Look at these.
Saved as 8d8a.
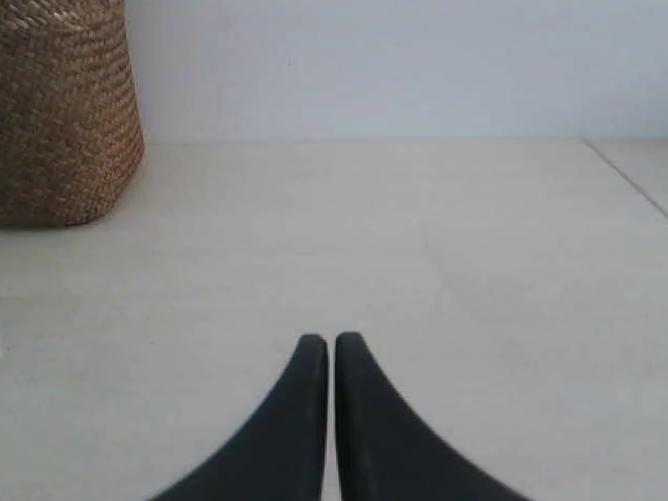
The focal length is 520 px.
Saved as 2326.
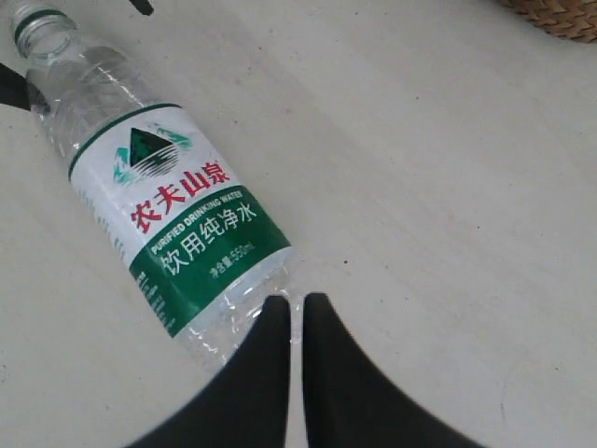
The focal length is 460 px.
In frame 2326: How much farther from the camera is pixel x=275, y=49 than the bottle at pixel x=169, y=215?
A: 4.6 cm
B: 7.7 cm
B

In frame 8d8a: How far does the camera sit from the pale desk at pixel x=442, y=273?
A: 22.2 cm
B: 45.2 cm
B

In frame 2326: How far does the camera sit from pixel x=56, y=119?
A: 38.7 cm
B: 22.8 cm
B

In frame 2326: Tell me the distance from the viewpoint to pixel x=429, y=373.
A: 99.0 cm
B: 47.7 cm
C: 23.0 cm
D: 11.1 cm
C

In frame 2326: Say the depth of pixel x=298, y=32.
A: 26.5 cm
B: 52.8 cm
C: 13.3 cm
A

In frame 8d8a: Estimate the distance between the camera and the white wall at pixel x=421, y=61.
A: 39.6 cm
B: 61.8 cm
B

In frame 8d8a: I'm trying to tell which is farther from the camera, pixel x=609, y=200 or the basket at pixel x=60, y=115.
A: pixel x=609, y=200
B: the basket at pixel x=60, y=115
A

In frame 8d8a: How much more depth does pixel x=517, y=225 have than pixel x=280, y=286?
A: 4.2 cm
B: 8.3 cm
B

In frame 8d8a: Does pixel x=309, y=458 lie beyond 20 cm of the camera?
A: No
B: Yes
A

